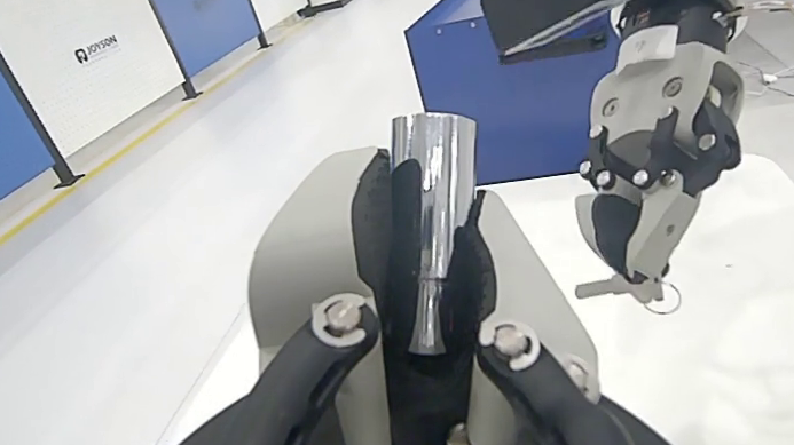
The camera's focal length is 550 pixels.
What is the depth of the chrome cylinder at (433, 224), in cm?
11.1
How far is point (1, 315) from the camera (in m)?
2.10
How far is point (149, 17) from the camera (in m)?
4.21
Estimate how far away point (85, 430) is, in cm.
142.2
